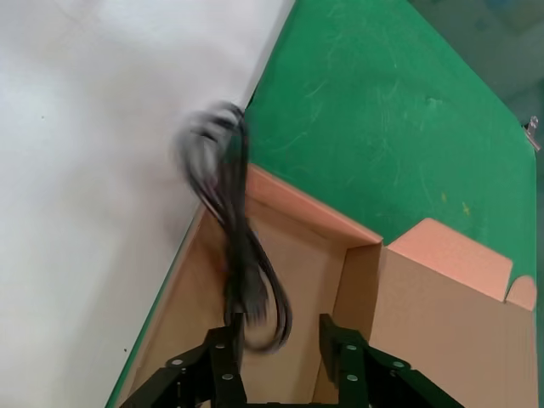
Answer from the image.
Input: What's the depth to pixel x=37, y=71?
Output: Around 0.266 m.
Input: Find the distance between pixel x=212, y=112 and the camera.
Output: Estimated at 0.342 m.
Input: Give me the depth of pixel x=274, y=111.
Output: Estimated at 0.367 m.
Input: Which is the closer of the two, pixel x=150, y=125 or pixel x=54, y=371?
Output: Should be pixel x=54, y=371.
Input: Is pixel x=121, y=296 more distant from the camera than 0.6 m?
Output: No.
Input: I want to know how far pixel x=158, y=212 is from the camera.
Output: It's 0.293 m away.
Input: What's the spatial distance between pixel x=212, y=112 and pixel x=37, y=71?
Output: The distance is about 0.149 m.
